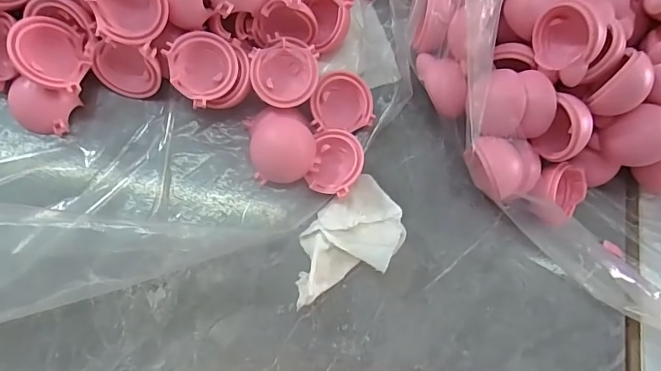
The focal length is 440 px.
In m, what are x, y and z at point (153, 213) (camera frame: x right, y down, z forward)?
(-0.077, 0.012, 0.188)

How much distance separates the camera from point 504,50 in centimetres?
20.4

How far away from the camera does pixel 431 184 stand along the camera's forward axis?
220 mm

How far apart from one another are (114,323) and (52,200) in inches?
2.37

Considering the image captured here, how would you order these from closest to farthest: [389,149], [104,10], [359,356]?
[104,10] → [359,356] → [389,149]

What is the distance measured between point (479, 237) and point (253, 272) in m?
0.109

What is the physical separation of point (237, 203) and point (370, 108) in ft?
0.250

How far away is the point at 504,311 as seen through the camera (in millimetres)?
212

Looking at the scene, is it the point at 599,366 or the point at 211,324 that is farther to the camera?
the point at 599,366

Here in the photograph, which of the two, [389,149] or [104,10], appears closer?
[104,10]

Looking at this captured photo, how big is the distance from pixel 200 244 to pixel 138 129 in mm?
61

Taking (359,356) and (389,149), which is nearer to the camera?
(359,356)

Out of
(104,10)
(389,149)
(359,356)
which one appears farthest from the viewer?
(389,149)

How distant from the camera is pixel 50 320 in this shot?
0.178 meters

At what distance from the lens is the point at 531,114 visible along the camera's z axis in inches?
7.51

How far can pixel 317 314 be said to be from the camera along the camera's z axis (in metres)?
0.198

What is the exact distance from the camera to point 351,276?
20.4 centimetres

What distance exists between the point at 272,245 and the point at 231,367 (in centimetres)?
5.4

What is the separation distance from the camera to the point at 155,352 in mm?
183

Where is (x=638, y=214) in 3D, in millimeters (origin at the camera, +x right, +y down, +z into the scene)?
(158, 15, 234)

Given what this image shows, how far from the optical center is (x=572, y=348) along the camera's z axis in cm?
21.4

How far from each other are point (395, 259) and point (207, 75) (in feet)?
0.394

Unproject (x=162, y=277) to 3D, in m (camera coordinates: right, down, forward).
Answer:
(-0.073, 0.040, 0.190)
